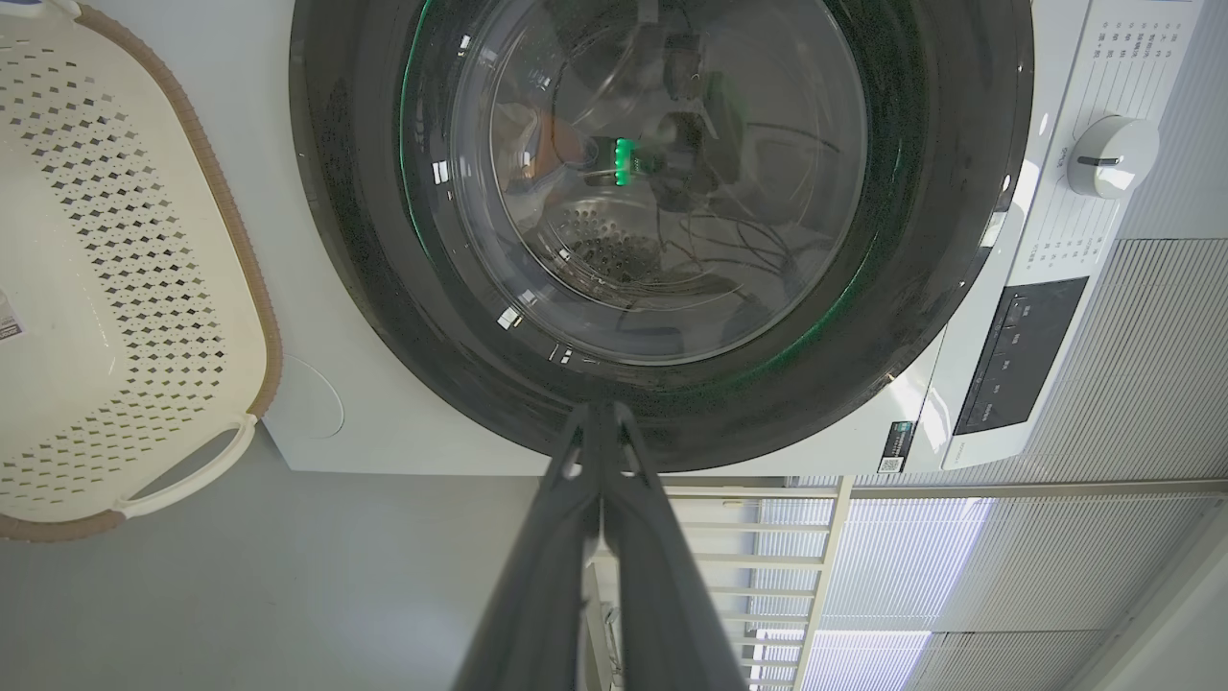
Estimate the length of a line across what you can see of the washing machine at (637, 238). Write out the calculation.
Physical span ≈ 62.8 cm
Edges: (255, 238), (1112, 238)
Span in the image = 1112 - 255 = 857 px
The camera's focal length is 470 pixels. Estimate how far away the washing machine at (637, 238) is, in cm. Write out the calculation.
Distance = focal length × physical span / span in the image = 470 × 62.8 / 857 = 34.4 cm
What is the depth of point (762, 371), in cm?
34.1
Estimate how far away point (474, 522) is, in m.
0.992
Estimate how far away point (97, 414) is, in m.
0.324
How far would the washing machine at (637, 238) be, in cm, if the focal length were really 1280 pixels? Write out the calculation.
Distance = focal length × physical span / span in the image = 1280 × 62.8 / 857 = 93.8 cm
